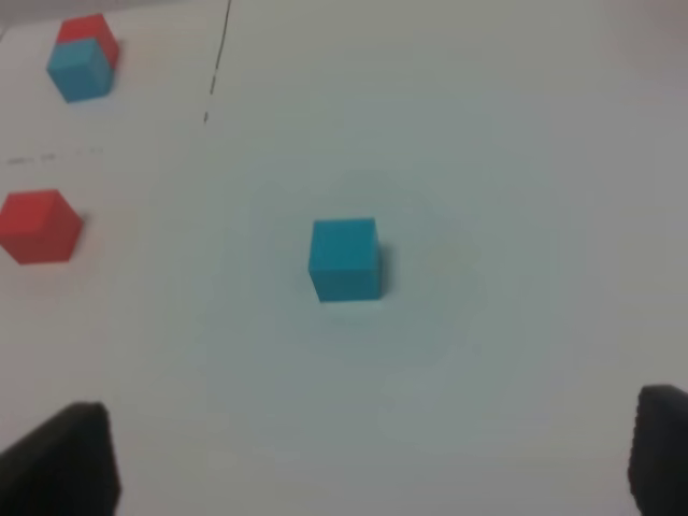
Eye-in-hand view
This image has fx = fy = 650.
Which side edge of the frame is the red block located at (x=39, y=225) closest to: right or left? Left
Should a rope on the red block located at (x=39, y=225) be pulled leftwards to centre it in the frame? No
